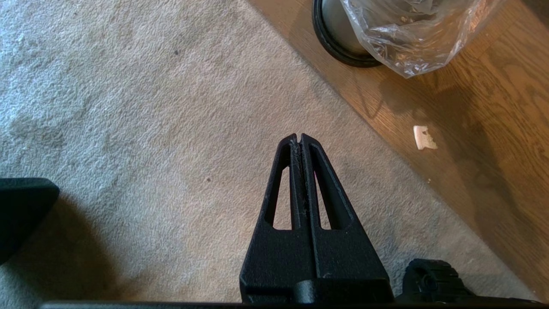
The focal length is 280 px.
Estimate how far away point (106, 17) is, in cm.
58.8
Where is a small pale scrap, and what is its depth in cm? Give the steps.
Position in the image: (423, 140)
Opposite edges: (422, 126), (427, 147)
Apparent span = sqrt((427 - 422)**2 + (147 - 126)**2) = 22 px
Physical span ~ 5.0 cm
Distance from the camera = focal length * physical span / apparent span = 280 * 5.0 / 22 = 63.6 cm
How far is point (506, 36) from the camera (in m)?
0.60
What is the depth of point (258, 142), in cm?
61.1
